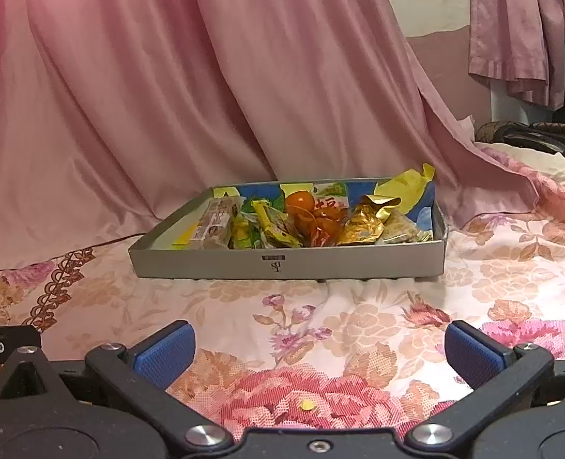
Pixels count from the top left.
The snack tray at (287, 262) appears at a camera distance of thirty-eight centimetres.
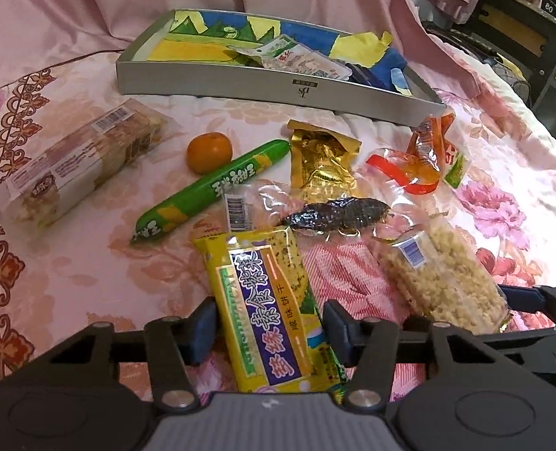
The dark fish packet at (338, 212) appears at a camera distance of twenty-one centimetres.
